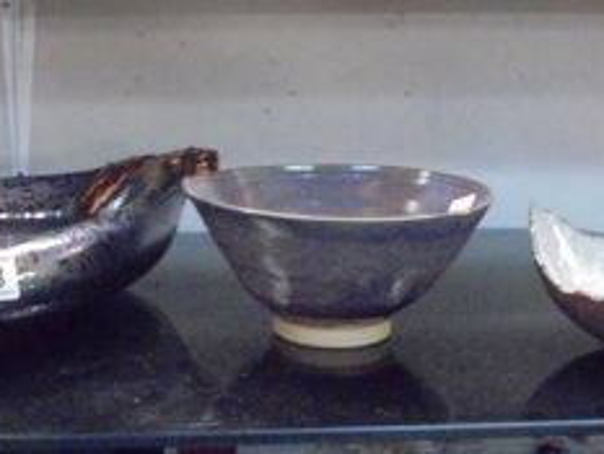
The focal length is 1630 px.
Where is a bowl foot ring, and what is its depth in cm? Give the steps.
Pixel: (333, 333)
Edge pixels: (273, 330), (390, 333)
Size in the image = sqrt((390 - 273)^2 + (333 - 330)^2) = 117 px
Real size ≈ 6.4 cm
Distance = focal length * real size / size in the image = 1630 * 6.4 / 117 = 89.2 cm
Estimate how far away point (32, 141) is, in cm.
117.9
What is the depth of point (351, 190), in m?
0.97
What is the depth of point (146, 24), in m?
1.16
